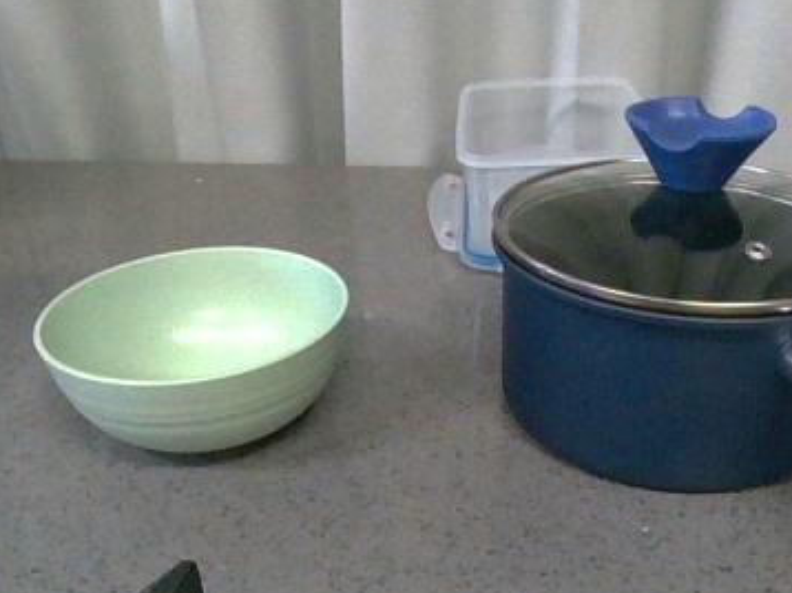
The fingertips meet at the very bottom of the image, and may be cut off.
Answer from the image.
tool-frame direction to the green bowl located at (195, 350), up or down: Down.
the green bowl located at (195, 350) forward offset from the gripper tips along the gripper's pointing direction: 31.2 cm.
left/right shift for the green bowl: Left 14.8 cm.
